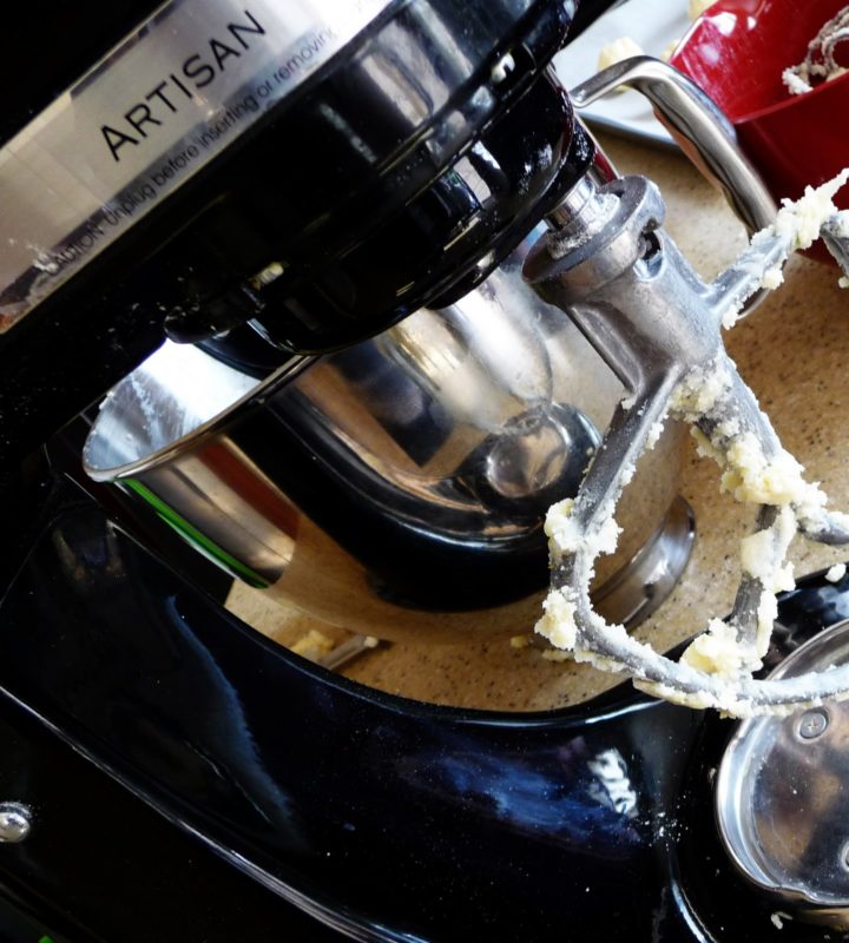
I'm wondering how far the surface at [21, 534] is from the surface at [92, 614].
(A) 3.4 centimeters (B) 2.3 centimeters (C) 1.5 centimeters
A
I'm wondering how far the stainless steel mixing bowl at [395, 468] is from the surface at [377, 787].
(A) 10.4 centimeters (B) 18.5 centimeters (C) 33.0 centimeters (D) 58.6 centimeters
A
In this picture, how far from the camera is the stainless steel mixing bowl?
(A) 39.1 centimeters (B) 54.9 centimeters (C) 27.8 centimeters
B
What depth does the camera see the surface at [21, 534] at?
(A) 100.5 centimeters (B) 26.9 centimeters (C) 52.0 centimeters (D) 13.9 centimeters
C
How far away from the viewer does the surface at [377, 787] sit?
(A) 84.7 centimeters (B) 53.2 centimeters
B
